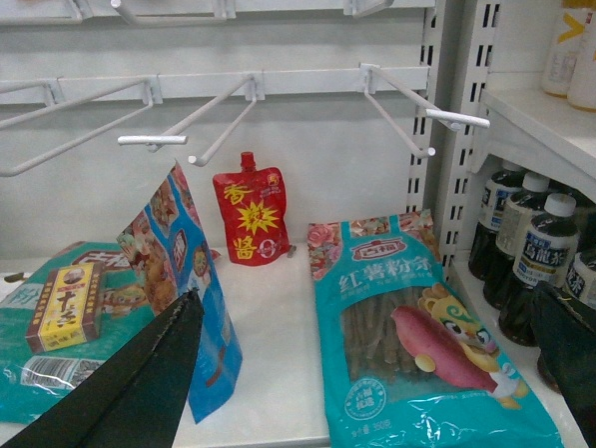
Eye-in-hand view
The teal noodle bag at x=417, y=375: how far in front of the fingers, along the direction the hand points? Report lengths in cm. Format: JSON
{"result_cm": 17.8}
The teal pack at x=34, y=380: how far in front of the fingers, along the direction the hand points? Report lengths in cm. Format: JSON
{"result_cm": 17.2}
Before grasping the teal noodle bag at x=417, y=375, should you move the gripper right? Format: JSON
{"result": true}
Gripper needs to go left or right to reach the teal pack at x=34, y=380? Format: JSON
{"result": "left"}
